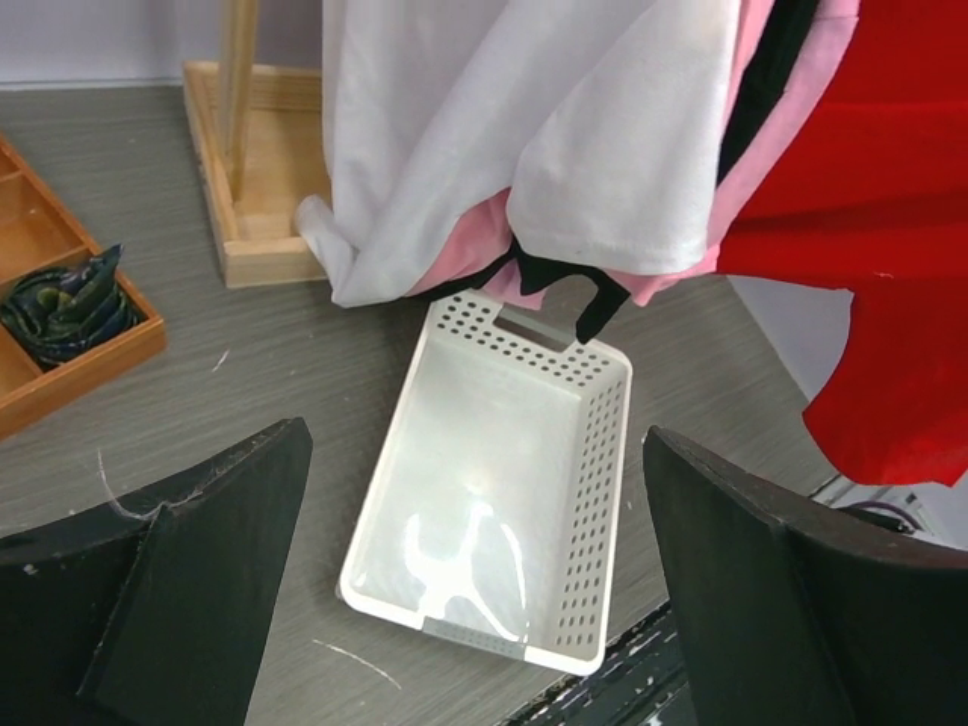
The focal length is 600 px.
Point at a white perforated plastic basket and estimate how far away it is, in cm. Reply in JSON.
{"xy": [481, 548], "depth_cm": 53.0}
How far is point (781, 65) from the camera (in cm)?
30.3
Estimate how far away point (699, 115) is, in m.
0.266
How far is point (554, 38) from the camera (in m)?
0.300
